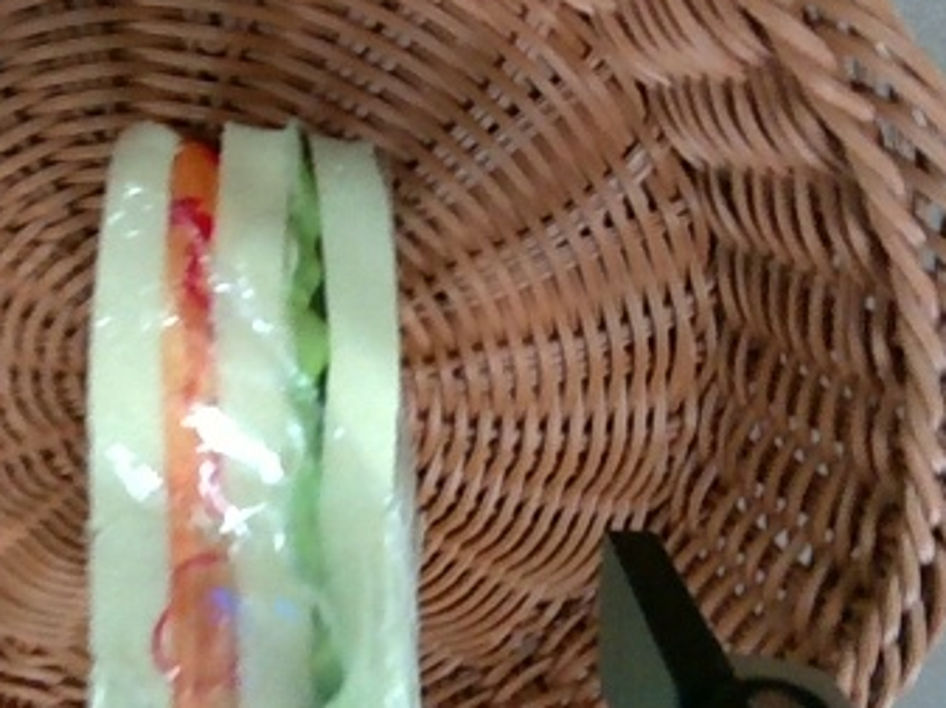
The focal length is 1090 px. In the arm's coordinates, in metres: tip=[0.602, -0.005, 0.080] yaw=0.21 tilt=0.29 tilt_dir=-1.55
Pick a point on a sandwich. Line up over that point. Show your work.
Sandwich: at (254, 493)
Spot straight below the gripper: (294, 528)
Offset right in the picture ≈ -0.006 m
Offset up in the picture ≈ 0.005 m
Picture right, in the arm's axes = (cos(yaw), sin(yaw)) = (cos(0.21), sin(0.21)) = (0.978, 0.208)
Picture up, in the arm's axes = (-sin(yaw), cos(yaw)) = (-0.208, 0.978)
Move = offset right × picture right + offset up × picture up = -0.006 × (0.978, 0.208) + 0.005 × (-0.208, 0.978) = (-0.007, 0.004) m
Goal = tip + move = (0.602, -0.005) + (-0.007, 0.004) = (0.595, -0.001) m
Length of the move = √((-0.007)² + 0.004²) = 0.008 m
Lined up already (within 0.02 m)? 0.008 < 0.02, so yes
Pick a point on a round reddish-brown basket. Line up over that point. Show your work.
Round reddish-brown basket: at (649, 18)
Spot straight below the gripper: (294, 528)
Offset right in the picture ≈ 0.056 m
Offset up in the picture ≈ 0.068 m
Picture right, in the arm's axes = (cos(yaw), sin(yaw)) = (cos(0.21), sin(0.21)) = (0.978, 0.208)
Picture up, in the arm's axes = (-sin(yaw), cos(yaw)) = (-0.208, 0.978)
Move = offset right × picture right + offset up × picture up = 0.056 × (0.978, 0.208) + 0.068 × (-0.208, 0.978) = (0.041, 0.078) m
Goal = tip + move = (0.602, -0.005) + (0.041, 0.078) = (0.643, 0.073) m
Length of the move = √(0.041² + 0.078²) = 0.088 m
Lined up already (within 0.02 m)? 0.088 ≥ 0.02, so no
